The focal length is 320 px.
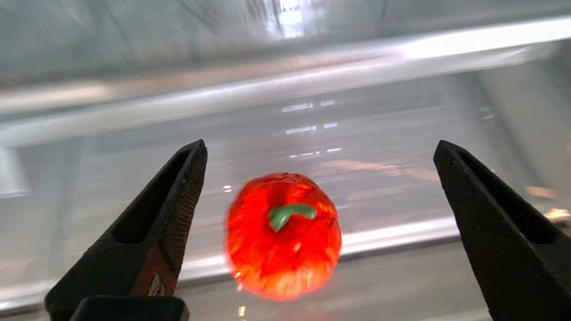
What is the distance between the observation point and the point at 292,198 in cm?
19.7

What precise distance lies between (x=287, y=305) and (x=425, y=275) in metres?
0.129

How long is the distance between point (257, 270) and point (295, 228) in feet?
0.109

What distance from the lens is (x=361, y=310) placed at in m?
0.275

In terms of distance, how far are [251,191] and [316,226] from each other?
1.80 inches

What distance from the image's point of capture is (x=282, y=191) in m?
0.198

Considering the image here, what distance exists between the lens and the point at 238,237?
0.194 m

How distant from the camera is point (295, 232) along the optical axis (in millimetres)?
191

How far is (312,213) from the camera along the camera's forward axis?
194 mm

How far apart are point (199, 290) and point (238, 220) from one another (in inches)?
5.30

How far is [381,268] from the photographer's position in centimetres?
29.1

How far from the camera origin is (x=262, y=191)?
19.9cm

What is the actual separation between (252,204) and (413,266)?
0.181 meters

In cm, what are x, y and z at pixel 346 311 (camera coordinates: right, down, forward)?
(5.4, 13.3, 27.6)

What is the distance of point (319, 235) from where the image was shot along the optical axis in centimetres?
19.7

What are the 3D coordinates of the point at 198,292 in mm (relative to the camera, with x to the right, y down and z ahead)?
(-79, 120, 290)

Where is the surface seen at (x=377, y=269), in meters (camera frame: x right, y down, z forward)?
(0.085, 0.101, 0.291)
